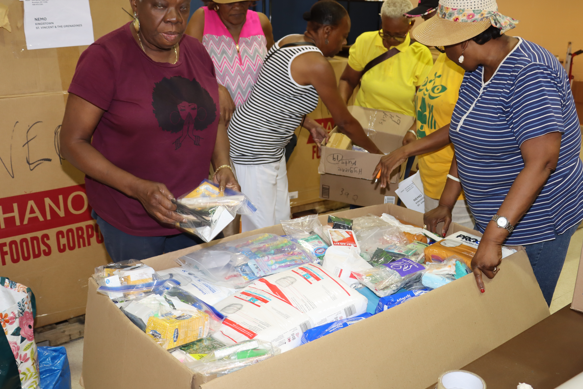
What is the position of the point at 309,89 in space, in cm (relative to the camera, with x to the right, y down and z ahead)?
(8, -46, 216)

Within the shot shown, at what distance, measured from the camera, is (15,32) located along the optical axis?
2091mm

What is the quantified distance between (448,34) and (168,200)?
885 mm

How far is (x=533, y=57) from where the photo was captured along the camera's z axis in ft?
4.31

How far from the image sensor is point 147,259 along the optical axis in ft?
4.22

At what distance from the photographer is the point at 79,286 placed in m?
2.42

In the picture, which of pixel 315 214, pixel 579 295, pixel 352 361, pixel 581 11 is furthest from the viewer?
pixel 581 11

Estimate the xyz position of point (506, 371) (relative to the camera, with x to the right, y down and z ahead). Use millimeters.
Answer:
(440, 360, 994)

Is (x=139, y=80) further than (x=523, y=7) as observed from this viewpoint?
No

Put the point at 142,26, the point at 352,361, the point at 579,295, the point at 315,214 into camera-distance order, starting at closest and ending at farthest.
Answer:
the point at 352,361 < the point at 579,295 < the point at 142,26 < the point at 315,214

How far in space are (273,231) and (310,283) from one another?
443 millimetres

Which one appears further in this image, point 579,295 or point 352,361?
point 579,295

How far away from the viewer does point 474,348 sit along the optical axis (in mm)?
1111

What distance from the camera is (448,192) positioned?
5.67 feet

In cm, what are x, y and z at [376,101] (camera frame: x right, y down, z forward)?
(49, -53, 280)

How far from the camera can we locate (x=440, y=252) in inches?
51.4

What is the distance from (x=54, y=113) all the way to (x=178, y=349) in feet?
5.43

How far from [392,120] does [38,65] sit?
171 cm

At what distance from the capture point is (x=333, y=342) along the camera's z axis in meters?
0.91

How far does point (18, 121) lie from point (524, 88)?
1.98 metres

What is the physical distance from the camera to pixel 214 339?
3.25 ft

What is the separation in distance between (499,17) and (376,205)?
0.70m

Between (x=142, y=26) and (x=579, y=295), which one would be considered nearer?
(x=579, y=295)
